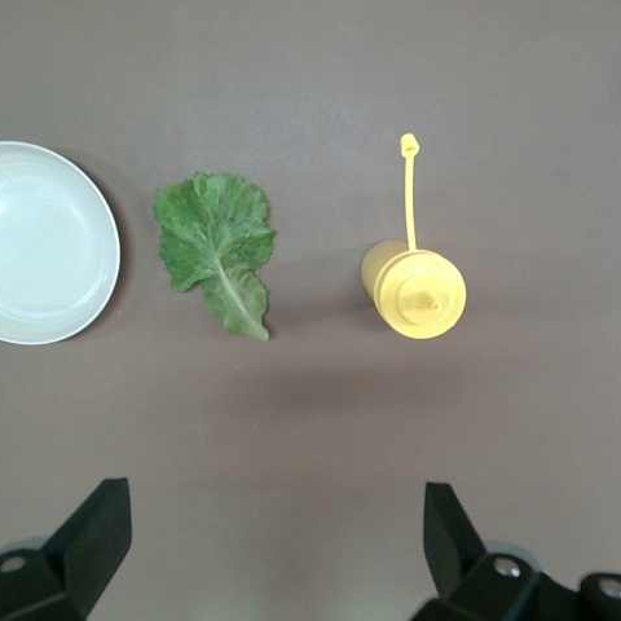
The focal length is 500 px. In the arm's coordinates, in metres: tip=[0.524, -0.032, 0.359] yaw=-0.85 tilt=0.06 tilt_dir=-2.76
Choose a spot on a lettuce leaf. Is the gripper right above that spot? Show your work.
Lettuce leaf: pixel (217, 250)
Where the gripper would land: (307, 309)
Gap right in the image ≈ -0.088 m
Gap up in the image ≈ 0.064 m
Image right, in the arm's axes = (cos(yaw), sin(yaw)) = (cos(-0.85), sin(-0.85)) = (0.660, -0.751)
Image up, in the arm's axes = (-sin(yaw), cos(yaw)) = (0.751, 0.660)
Move = gap right * image right + gap up * image up = -0.088 * (0.660, -0.751) + 0.064 * (0.751, 0.660) = (-0.010, 0.108) m
Goal = tip + move = (0.524, -0.032) + (-0.010, 0.108) = (0.514, 0.076) m
Distance to move = sqrt((-0.010)^2 + 0.108^2) = 0.108 m
Lined up (within 0.02 m)? 0.108 >= 0.02, so no
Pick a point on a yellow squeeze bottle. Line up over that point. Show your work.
Yellow squeeze bottle: pixel (415, 291)
Where the gripper would land: (307, 309)
Gap right in the image ≈ 0.078 m
Gap up in the image ≈ 0.042 m
Image right, in the arm's axes = (cos(yaw), sin(yaw)) = (cos(-0.85), sin(-0.85)) = (0.660, -0.751)
Image up, in the arm's axes = (-sin(yaw), cos(yaw)) = (0.751, 0.660)
Move = gap right * image right + gap up * image up = 0.078 * (0.660, -0.751) + 0.042 * (0.751, 0.660) = (0.083, -0.031) m
Goal = tip + move = (0.524, -0.032) + (0.083, -0.031) = (0.607, -0.063) m
Distance to move = sqrt(0.083^2 + (-0.031)^2) = 0.089 m
Lined up before moving (within 0.02 m)? 0.089 >= 0.02, so no
